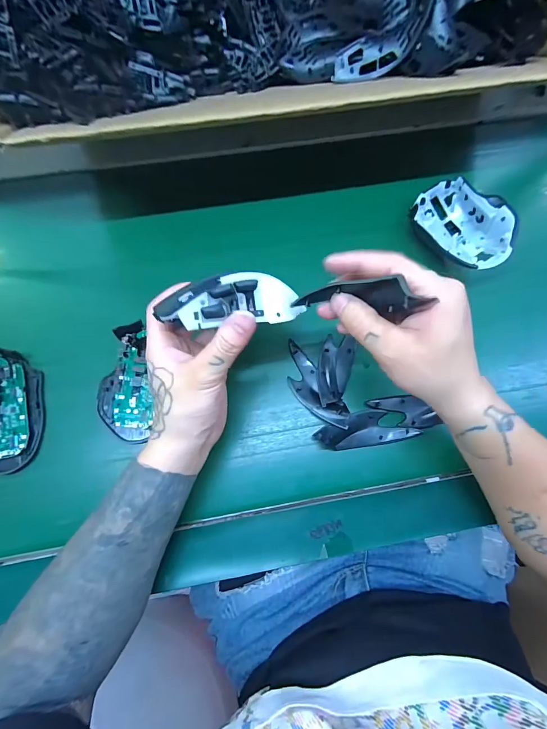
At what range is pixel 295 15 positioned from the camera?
1.241ft

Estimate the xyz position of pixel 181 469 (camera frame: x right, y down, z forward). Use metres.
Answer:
(-0.069, 0.087, 0.266)

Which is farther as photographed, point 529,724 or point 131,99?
point 131,99

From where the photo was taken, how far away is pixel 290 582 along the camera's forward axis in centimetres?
39.9

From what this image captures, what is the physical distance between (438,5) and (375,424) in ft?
1.283

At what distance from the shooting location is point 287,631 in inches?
14.34

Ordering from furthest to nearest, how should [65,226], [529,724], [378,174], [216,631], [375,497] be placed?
1. [378,174]
2. [65,226]
3. [216,631]
4. [375,497]
5. [529,724]

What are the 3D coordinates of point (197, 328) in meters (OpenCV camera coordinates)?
(-0.050, -0.021, 0.244)

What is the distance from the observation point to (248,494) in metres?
0.320

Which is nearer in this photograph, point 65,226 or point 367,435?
point 367,435

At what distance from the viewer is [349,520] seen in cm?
30.3

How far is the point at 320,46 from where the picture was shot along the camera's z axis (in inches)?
14.79

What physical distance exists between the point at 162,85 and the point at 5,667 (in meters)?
0.474

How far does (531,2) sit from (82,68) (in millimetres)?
408

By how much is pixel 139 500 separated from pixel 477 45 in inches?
19.87

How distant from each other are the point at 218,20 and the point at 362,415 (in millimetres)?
414

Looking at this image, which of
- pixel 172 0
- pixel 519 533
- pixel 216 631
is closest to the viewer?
pixel 519 533

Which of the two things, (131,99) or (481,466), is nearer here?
(481,466)

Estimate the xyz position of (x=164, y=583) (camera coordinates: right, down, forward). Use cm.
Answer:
(-9.5, 20.0, 29.4)

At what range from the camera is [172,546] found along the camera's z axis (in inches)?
11.85

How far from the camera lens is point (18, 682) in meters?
0.223

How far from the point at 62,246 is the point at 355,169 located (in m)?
0.556

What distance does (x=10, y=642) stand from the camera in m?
0.234
